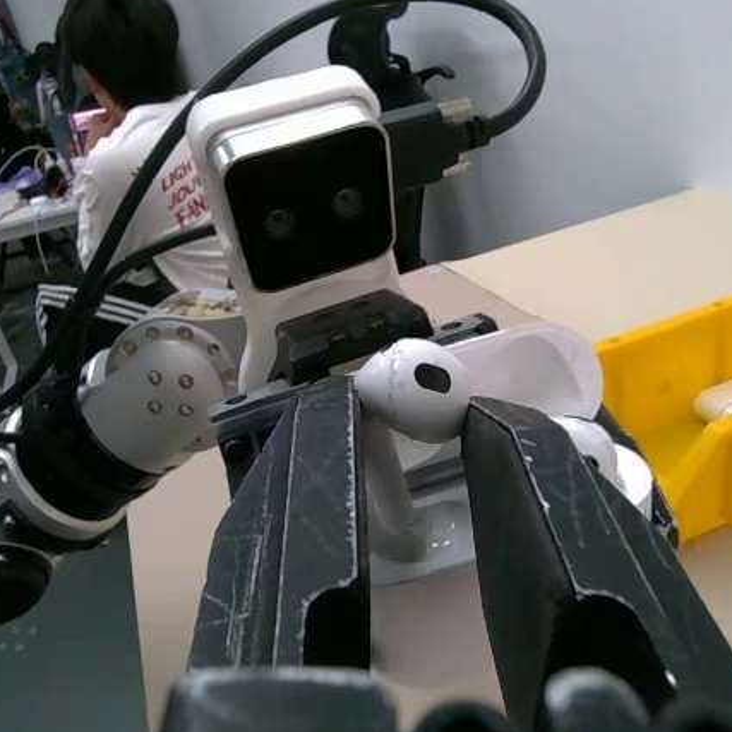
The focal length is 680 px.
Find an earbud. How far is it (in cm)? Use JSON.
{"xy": [412, 386], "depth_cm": 9.9}
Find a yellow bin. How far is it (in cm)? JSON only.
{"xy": [724, 468], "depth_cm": 33.2}
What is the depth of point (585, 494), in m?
0.070
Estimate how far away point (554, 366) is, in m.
0.131
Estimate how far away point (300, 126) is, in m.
0.159
